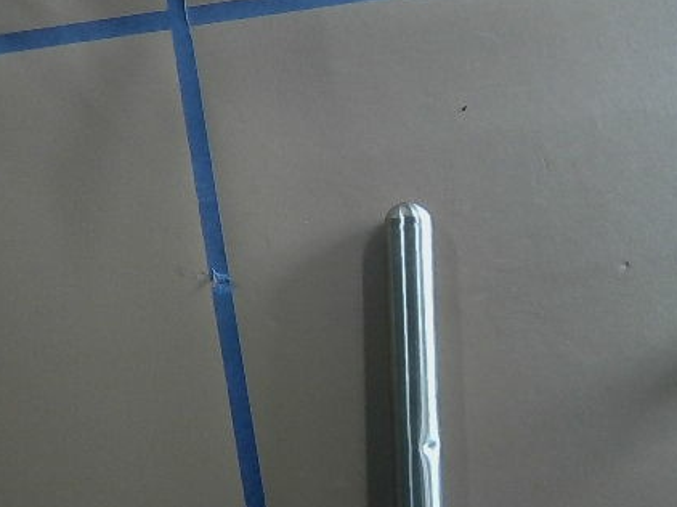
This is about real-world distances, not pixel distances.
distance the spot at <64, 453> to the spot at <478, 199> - 9.6 in.
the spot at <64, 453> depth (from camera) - 14.5 in.
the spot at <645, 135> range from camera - 15.4 in.
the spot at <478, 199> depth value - 15.1 in.
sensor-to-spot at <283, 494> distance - 14.6 in.
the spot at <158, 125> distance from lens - 14.9 in.
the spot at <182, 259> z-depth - 14.8 in.
